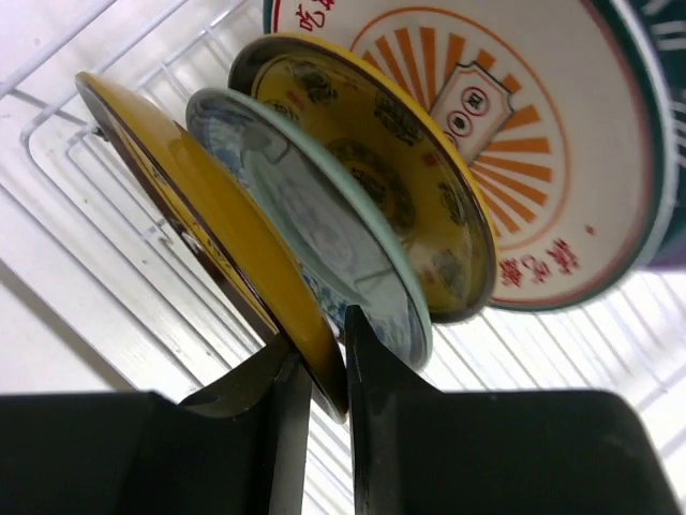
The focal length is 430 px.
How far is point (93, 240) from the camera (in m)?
0.25
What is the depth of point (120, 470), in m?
0.03
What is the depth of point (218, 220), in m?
0.10
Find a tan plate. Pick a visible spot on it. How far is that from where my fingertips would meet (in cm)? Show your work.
Where the fingertips would meet: pixel (330, 315), depth ≈ 14.9 cm
Tan plate: pixel (368, 122), depth ≈ 16.3 cm
Ahead = object depth - fingertip depth = 16.3 - 14.9 = 1.4 cm
Right of the fingertips ≈ 1.4 cm
Down from the fingertips ≈ -7.2 cm
Total distance = √(ahead² + right² + down²) = √(1.4² + 1.4² + (-7.2)²) = 7.5 cm
